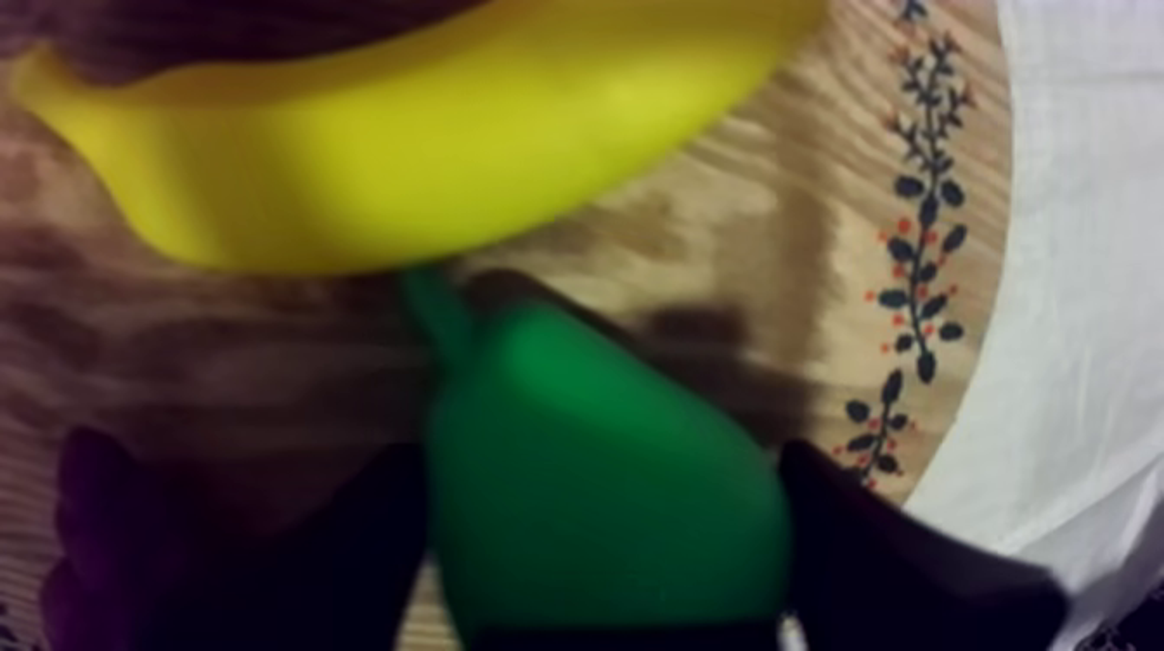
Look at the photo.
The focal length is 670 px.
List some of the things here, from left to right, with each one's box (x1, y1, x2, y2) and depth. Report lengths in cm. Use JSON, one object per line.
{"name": "round wooden board", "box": [0, 0, 1010, 641], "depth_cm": 13.6}
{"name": "yellow toy banana", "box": [14, 0, 824, 274], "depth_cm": 8.3}
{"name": "white cloth", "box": [908, 0, 1164, 649], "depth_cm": 19.6}

